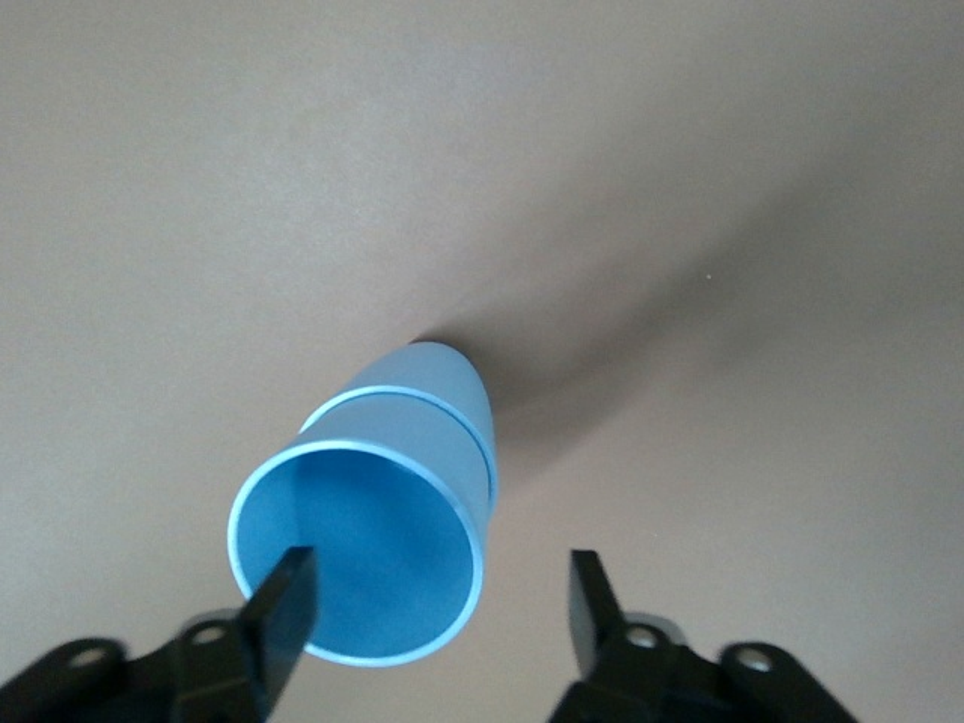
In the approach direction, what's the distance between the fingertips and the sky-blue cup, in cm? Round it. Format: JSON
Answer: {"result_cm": 10}
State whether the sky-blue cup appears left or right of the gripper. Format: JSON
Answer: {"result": "left"}
